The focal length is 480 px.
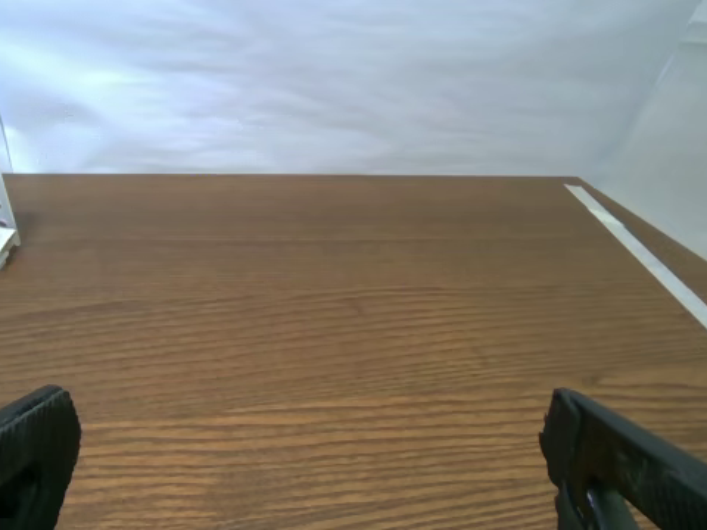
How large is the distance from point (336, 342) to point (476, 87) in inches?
16.46

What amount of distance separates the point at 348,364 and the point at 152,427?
141 millimetres

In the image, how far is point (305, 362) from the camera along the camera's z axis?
1.149 ft

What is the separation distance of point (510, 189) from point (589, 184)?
0.541 feet

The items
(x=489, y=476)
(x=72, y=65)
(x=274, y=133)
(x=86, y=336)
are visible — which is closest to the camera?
(x=489, y=476)

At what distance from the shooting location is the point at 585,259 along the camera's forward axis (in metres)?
0.539

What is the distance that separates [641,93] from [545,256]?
0.333 meters

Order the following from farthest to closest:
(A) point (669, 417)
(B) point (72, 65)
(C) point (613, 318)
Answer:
(B) point (72, 65) → (C) point (613, 318) → (A) point (669, 417)

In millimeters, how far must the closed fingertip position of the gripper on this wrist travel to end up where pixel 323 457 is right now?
206

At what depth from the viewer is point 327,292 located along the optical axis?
426mm

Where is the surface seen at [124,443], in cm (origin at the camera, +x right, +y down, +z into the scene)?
(-13.6, 10.6, 27.2)

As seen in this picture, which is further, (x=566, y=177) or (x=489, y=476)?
(x=566, y=177)

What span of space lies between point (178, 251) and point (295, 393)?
20.5 centimetres

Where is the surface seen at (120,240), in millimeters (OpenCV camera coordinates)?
(-228, -24, 450)

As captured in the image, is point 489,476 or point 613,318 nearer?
point 489,476

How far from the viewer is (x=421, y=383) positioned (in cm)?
34.9

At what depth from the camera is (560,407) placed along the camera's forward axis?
0.311 feet

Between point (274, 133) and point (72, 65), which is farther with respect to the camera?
point (274, 133)

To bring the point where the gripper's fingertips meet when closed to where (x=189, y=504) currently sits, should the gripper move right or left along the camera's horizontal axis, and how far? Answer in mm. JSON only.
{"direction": "left", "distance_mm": 79}

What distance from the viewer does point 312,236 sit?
504 mm

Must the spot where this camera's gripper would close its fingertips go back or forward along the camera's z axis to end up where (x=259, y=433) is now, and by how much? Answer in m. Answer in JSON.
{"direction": "forward", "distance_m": 0.194}

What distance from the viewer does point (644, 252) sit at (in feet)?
1.889

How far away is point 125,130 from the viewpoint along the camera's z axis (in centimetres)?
54.7

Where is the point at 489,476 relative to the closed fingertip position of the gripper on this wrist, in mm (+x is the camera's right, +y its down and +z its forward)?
(89, 95, 195)

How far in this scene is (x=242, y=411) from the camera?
12.00 inches

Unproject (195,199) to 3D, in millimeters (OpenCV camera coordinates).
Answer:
(-183, -75, 540)

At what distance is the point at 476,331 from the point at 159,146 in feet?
1.385
